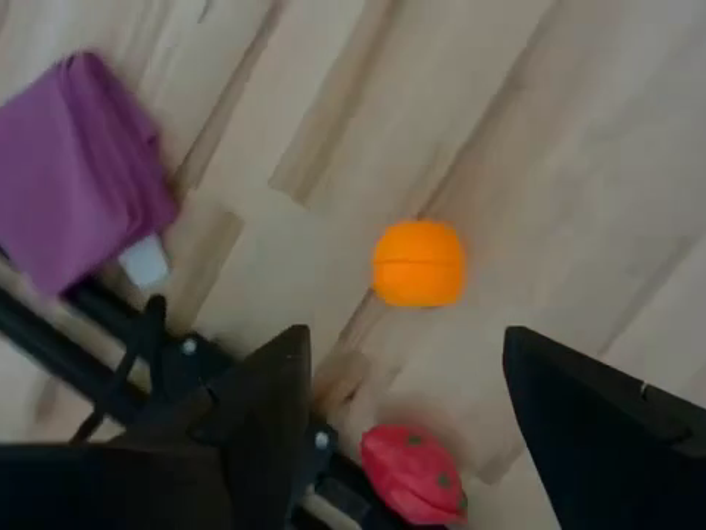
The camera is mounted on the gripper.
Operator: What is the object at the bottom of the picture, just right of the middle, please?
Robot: A red object with green spots
Operator: Give me the direct distance from the orange fruit at [416, 264] to point [705, 362]. Use inches. Round it.
Robot: 7
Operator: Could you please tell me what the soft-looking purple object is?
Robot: It is a folded piece of cloth.
Operator: For point [530, 214] and point [49, 61], whose distance to the camera is larger?
Robot: point [49, 61]
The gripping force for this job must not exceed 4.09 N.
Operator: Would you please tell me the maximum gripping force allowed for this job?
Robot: 4.09 N
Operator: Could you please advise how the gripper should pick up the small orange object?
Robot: Centre the fingers on opposite sides of it and close them gently, as its rounded shape could slip or roll.
